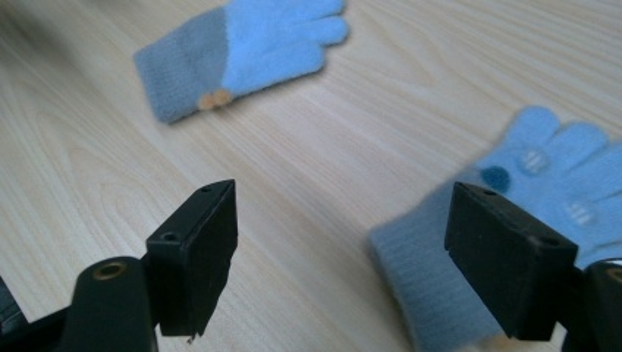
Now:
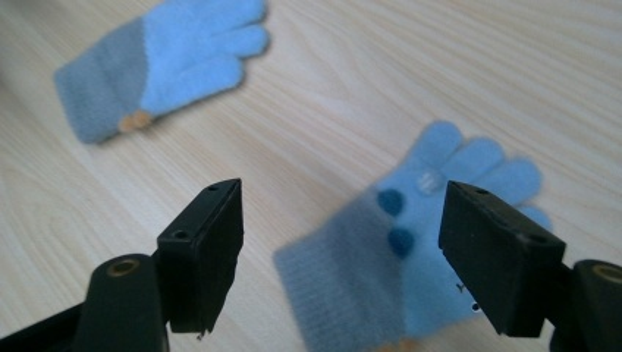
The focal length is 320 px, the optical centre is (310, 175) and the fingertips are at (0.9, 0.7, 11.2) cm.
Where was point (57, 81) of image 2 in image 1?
[138, 60]
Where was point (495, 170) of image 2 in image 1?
[604, 151]
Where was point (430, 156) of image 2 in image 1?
[529, 137]
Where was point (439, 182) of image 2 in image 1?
[546, 160]
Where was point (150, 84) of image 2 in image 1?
[230, 66]
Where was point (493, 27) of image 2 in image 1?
[576, 22]
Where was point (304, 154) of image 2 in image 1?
[390, 137]
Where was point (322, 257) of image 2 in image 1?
[426, 234]
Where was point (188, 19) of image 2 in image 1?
[269, 9]
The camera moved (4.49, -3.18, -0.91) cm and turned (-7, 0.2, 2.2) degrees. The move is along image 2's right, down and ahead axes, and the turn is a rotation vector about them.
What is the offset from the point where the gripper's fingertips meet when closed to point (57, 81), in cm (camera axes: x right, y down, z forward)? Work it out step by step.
Same point in image 1: (138, 60)
Lens distortion: small
Without the rotation = (138, 60) rotated by (7, -0.2, -2.2) degrees = (122, 21)
Disparity in x = 122 − 57 = 65 px
Pixels from centre = 122 − 310 = -188 px
Depth = (focal length × move right − pixels from centre × move ahead) / disparity = (320 × 4.49 − (-188) × (-0.91)) / 65 = (1436.8 − 171.08) / 65 = 1265.72 / 65 = 19.5 cm
Right of the camera ≈ -15.6 cm
Down from the camera ≈ -5.8 cm
Offset = (right, down, depth) − fingertips = (-15.6, -5.8, 19.5) − (0.9, 0.7, 11.2) = (-16.5, -6.5, 8.3) cm
Between the fingers? no
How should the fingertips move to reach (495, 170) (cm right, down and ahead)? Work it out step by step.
Same point in image 1: (604, 151)
Lens distortion: small
Without the rotation = (604, 151) rotated by (7, -0.2, -2.2) degrees = (606, 100)
Disparity in x = 606 − 495 = 111 px
Pixels from centre = 606 − 310 = 296 px
Depth = (focal length × move right − pixels from centre × move ahead) / disparity = (320 × 4.49 − 296 × (-0.91)) / 111 = (1436.8 − (-269.36)) / 111 = 1706.16 / 111 = 15.4 cm
Right of the camera = (x − centre x) × depth / focal length = (495 − 310) × 15.4 / 320 = 8.9 cm
Down from the camera = (y − centre y) × depth / focal length = (170 − 175) × 15.4 / 320 = -0.2 cm
Offset = (right, down, depth) − fingertips = (8.9, -0.2, 15.4) − (0.9, 0.7, 11.2) = (8.0, -0.9, 4.2) cm
Between the fingers? no
